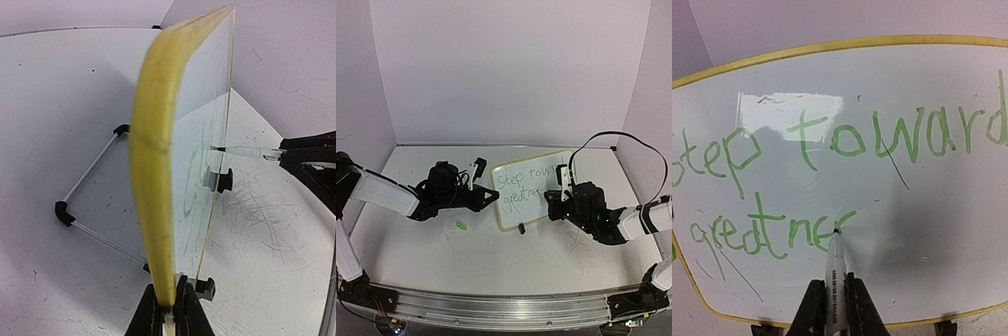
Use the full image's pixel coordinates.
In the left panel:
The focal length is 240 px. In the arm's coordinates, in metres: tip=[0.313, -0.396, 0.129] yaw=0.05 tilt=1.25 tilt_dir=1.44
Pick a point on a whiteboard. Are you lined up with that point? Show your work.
Whiteboard: pixel (149, 143)
Spot straight below the gripper: (102, 318)
Gap right in the image: about -0.041 m (measured in the arm's xy plane; from this camera angle, the point appears right of the landing spot)
Gap up in the image: about 0.002 m
Image right, in the arm's axes = (cos(yaw), sin(yaw)) = (cos(0.05), sin(0.05)) = (0.999, 0.050)
Image up, in the arm's axes = (-sin(yaw), cos(yaw)) = (-0.050, 0.999)
Move = gap right * image right + gap up * image up = -0.041 * (0.999, 0.050) + 0.002 * (-0.050, 0.999) = (-0.041, 0.000) m
New position = tip + move = (0.313, -0.396) + (-0.041, 0.000) = (0.272, -0.396) m
Distance to move = sqrt((-0.041)^2 + 0.000^2) = 0.041 m
Lined up (within 0.02 m)? 0.041 >= 0.02, so no
